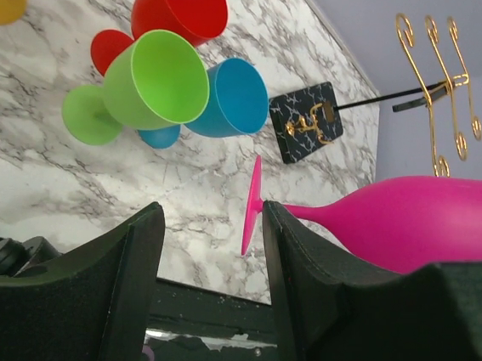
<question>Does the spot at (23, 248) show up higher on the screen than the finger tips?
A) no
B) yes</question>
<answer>A</answer>
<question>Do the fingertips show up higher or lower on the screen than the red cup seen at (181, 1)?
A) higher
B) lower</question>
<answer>B</answer>
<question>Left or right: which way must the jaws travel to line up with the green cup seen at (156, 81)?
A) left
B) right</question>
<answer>A</answer>
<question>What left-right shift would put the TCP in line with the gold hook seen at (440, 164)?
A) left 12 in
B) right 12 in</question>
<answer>B</answer>
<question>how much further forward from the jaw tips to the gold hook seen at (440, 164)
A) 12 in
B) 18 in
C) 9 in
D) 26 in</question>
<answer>C</answer>
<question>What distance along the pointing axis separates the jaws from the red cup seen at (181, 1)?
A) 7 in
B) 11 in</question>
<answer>B</answer>
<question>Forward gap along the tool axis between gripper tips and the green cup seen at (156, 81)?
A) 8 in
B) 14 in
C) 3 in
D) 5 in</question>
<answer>A</answer>
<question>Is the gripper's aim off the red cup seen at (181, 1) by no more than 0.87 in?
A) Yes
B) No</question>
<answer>B</answer>
